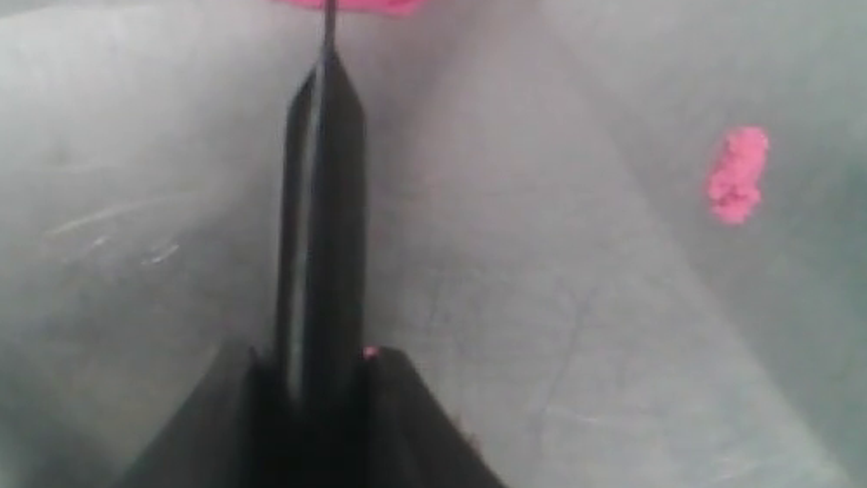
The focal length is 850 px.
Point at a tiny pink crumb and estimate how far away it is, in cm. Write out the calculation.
Pixel: (739, 167)
Endpoints: (728, 223), (744, 127)
Span in pixels = √((744 - 728)² + (223 - 127)²) = 97 px
Actual span ≈ 1.5 cm
Distance from the camera = focal length × actual span / span in pixels = 850 × 1.5 / 97 = 13.1 cm
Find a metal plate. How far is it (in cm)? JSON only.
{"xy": [25, 96], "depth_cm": 13.8}
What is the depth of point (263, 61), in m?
0.136
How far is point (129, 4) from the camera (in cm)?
13.5
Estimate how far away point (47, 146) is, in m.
0.139
